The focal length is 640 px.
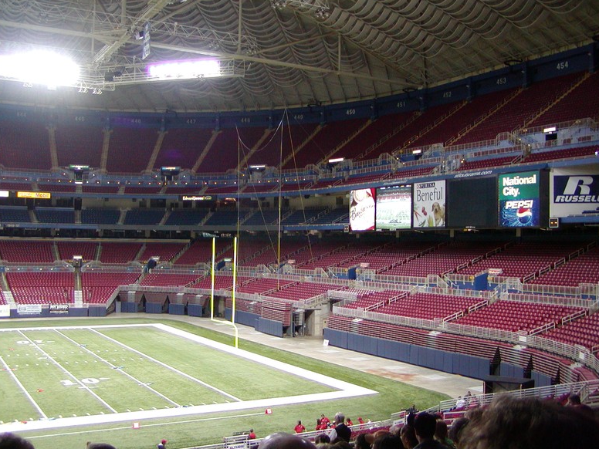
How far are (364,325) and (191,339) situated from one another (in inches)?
449

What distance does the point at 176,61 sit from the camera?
4579cm

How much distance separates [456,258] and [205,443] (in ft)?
83.0

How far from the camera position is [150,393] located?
2580cm

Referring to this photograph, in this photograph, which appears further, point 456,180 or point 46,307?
point 46,307

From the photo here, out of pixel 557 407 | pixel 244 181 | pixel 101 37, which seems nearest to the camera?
pixel 557 407

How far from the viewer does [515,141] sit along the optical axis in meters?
39.2

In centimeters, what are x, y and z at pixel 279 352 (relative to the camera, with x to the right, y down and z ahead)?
(-110, 717, 3601)

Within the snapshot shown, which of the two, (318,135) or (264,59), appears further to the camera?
(318,135)

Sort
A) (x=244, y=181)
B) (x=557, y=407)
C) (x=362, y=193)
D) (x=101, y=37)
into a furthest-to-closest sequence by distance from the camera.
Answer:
(x=244, y=181) → (x=362, y=193) → (x=101, y=37) → (x=557, y=407)

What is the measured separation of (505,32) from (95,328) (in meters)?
34.3

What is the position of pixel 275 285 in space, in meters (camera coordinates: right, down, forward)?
(-1.88, 4.75, 49.94)

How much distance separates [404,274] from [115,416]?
24088 mm

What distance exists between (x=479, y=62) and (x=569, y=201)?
1911cm

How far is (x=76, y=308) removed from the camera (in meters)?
52.4

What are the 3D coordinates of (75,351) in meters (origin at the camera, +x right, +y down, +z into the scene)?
(-12.33, 6.98, 35.46)

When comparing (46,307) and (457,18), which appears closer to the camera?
(457,18)

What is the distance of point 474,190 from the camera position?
36.1 metres

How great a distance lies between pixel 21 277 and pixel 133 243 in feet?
39.3

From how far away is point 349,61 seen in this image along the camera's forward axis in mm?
51208

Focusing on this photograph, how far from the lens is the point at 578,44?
136 ft

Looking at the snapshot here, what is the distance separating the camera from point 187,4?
146 feet

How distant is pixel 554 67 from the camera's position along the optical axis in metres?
43.9
